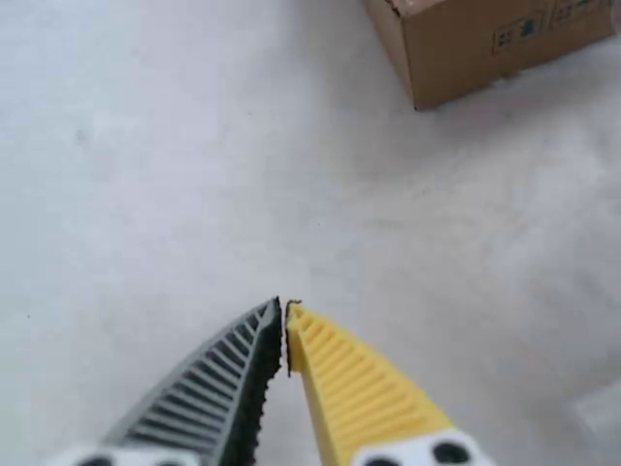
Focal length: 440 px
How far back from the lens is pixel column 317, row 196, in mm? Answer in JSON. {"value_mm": 207}
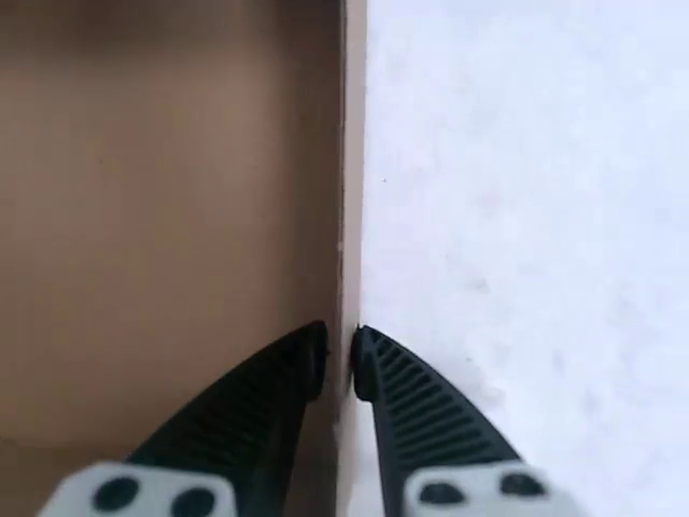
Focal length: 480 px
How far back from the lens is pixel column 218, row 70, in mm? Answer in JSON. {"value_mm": 142}
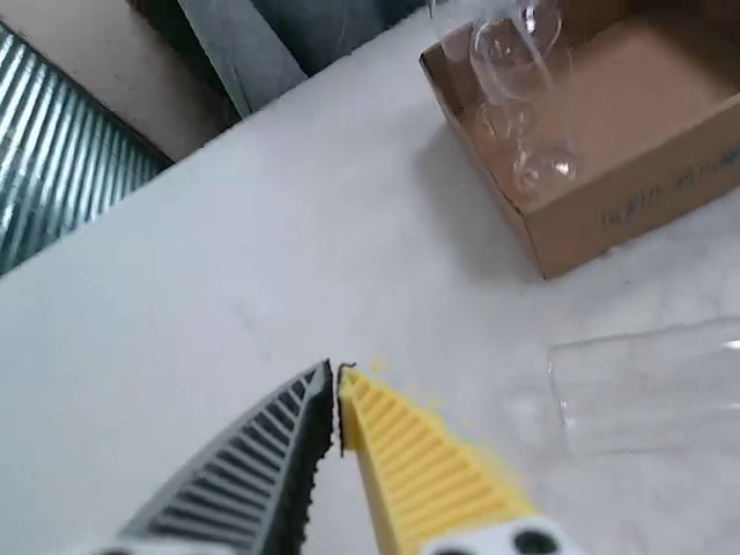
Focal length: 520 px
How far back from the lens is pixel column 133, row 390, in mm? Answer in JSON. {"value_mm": 374}
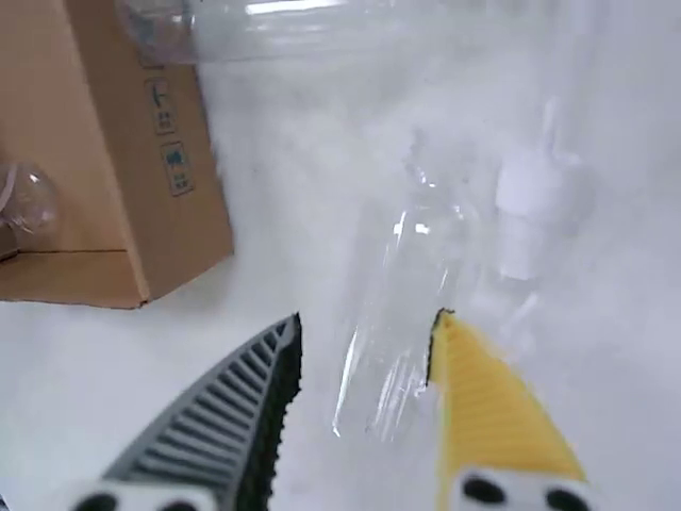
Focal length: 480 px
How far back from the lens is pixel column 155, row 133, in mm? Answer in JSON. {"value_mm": 179}
